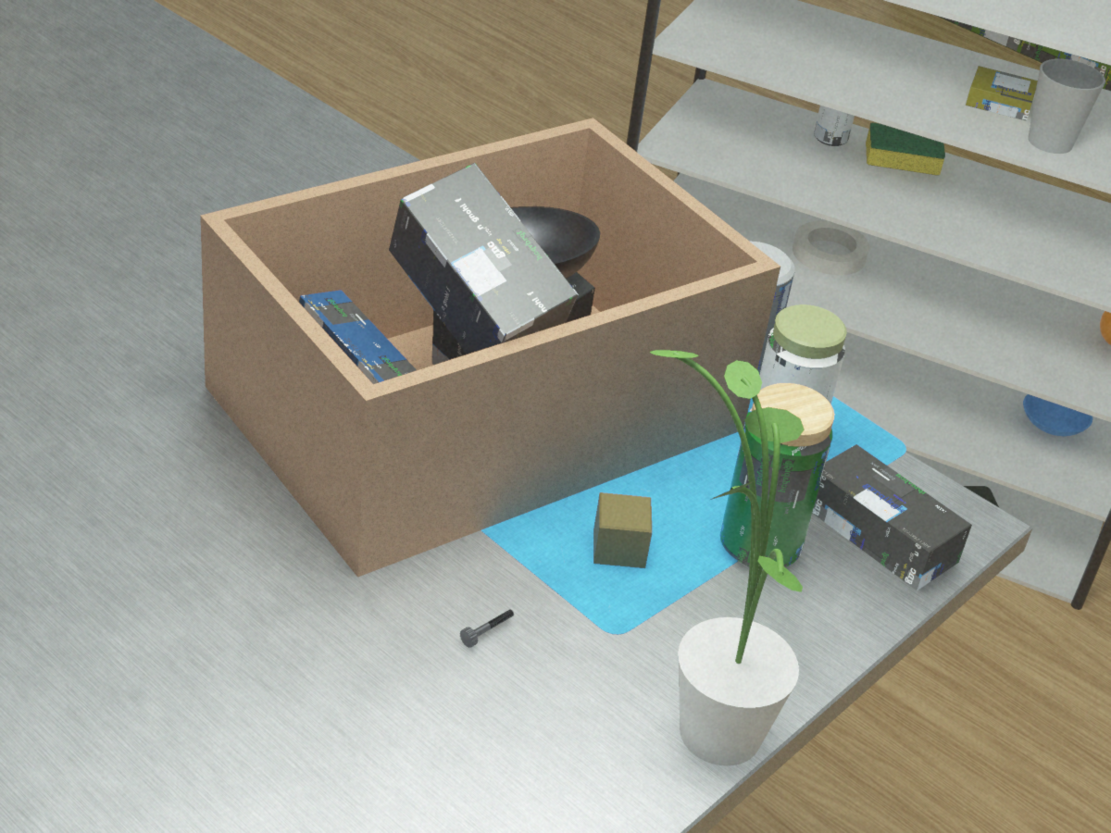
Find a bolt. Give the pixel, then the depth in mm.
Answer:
[473,634], 1229 mm

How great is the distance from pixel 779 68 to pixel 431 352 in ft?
3.45

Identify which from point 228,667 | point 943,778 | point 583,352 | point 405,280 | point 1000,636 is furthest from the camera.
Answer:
point 1000,636

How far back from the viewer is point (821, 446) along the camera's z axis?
4.137 ft

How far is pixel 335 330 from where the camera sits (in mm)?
1344

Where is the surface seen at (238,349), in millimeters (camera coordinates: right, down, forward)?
(-251, -53, 1347)

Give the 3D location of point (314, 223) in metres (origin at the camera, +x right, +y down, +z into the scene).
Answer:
(-0.196, -0.157, 1.384)

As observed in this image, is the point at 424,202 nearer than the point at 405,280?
Yes

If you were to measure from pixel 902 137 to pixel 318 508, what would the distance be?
1.49 m

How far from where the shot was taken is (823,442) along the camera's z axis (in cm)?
126.3

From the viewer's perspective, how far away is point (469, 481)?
1.29 m

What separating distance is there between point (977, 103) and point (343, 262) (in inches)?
47.85

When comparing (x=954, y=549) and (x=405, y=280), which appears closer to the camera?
(x=954, y=549)

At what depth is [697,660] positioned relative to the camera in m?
1.15

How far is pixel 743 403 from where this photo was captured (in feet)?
4.74

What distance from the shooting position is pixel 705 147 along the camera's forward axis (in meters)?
2.51

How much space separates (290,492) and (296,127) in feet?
1.89

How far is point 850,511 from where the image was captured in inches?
53.40

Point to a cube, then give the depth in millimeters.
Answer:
(622, 530), 1294 millimeters
